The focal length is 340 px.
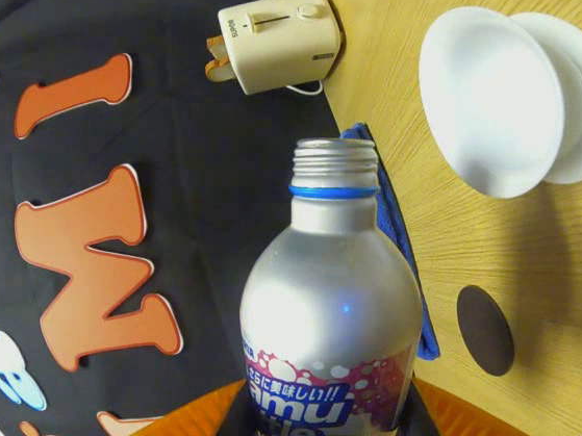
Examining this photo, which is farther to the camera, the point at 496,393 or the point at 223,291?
the point at 223,291

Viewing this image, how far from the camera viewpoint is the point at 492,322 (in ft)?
0.705

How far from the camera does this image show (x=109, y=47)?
0.524 metres

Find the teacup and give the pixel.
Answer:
(488,105)

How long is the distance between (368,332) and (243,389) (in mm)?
73

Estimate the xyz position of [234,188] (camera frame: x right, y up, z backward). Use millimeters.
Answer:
(-92, 55, -538)

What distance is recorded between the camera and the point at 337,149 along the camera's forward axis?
9.5 cm

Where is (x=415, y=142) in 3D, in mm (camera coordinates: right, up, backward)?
(115, 84, -290)

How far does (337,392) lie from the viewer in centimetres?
8.5

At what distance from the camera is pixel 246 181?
543 millimetres

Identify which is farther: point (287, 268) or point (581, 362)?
point (581, 362)

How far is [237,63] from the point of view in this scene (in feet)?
1.294

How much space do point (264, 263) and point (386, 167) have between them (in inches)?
12.80

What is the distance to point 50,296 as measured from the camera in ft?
1.547

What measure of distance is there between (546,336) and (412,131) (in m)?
0.230

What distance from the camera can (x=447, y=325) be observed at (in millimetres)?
315

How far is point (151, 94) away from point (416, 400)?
2.258 ft

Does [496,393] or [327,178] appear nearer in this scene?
[327,178]

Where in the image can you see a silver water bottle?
(330, 308)
